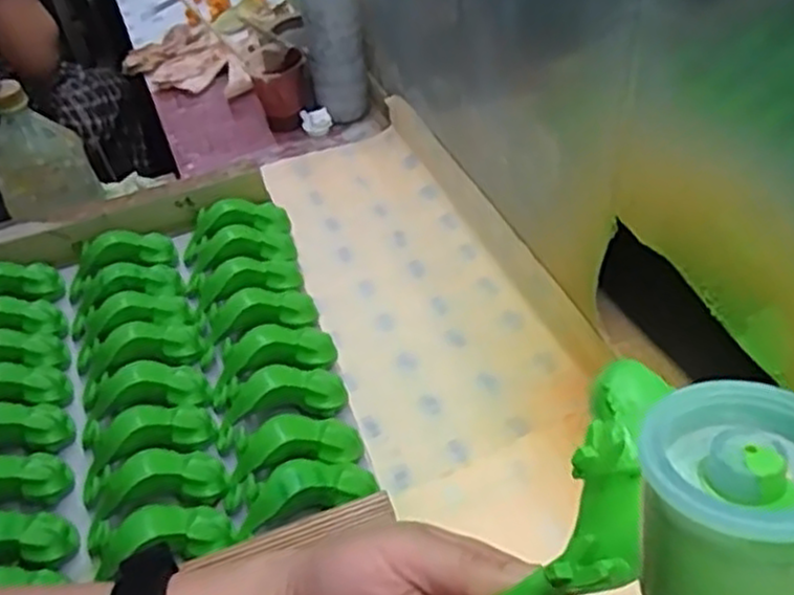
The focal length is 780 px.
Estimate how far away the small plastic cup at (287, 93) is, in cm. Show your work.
Edges: (271, 44), (291, 131)
Physical size ~ 9.7 cm
Apparent size = sqrt((291 - 271)**2 + (131 - 44)**2) = 89 px
Distance from the camera = focal length * physical size / apparent size = 780 * 9.7 / 89 = 85.0 cm
